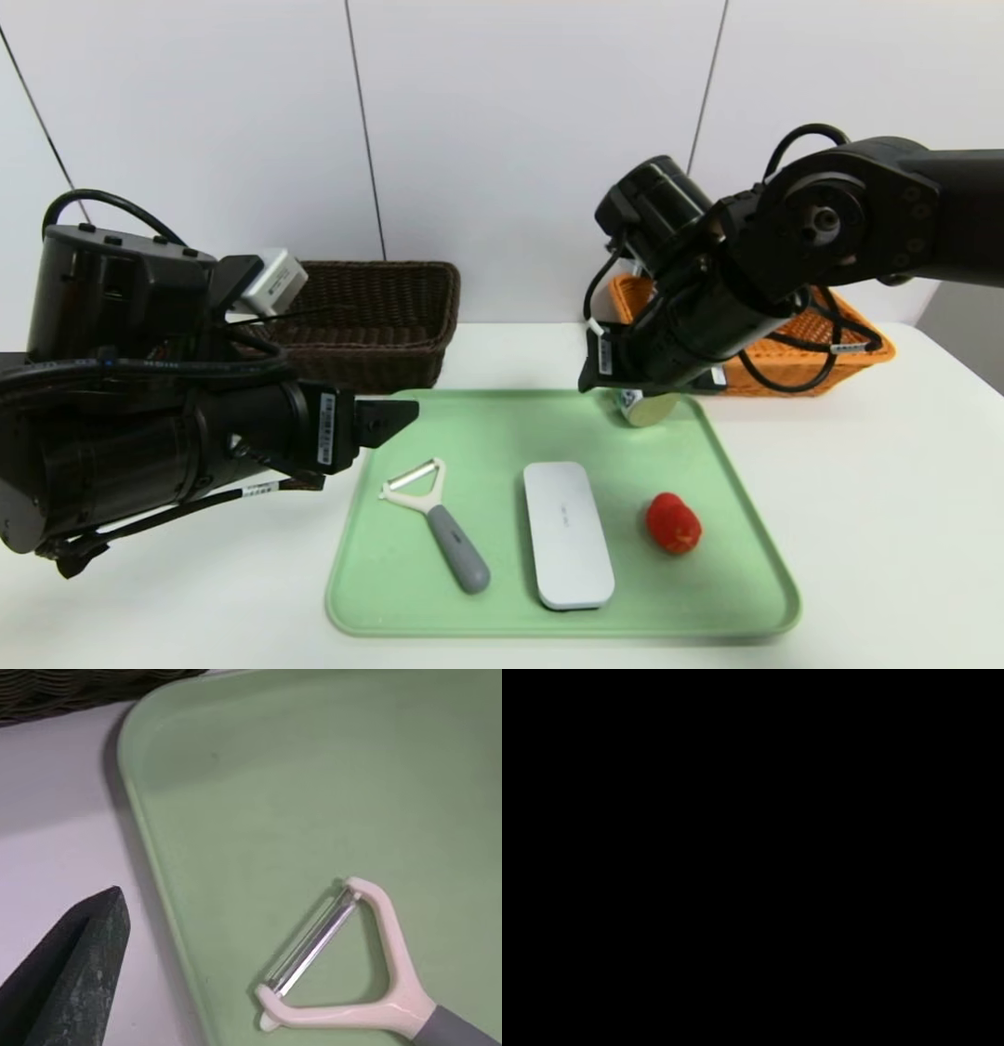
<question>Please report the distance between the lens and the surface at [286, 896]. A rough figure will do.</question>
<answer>The depth is 0.27 m.</answer>
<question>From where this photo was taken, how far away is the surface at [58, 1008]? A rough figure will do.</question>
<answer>About 0.09 m.</answer>
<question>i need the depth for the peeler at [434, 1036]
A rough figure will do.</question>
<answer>0.24 m from the camera.</answer>
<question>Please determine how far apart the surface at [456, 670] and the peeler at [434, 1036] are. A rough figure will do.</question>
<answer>Roughly 0.18 m.</answer>
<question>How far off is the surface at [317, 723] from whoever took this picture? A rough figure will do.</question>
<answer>0.31 m, roughly.</answer>
